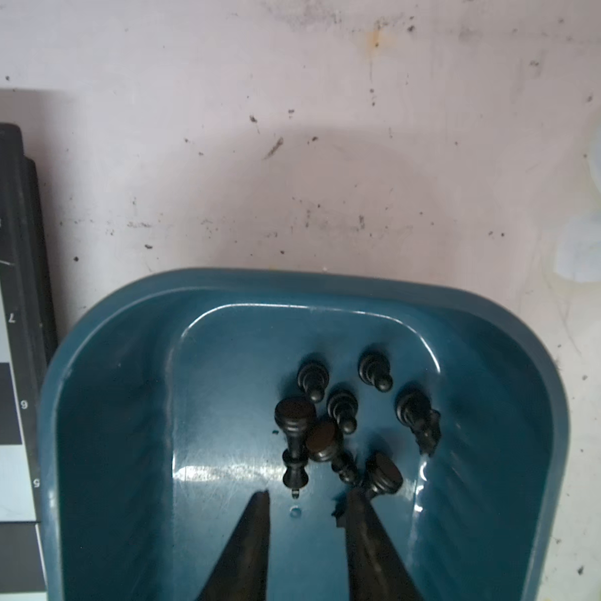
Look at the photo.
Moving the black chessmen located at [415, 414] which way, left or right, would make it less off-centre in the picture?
Left.
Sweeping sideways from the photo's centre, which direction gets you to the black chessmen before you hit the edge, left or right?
Right.
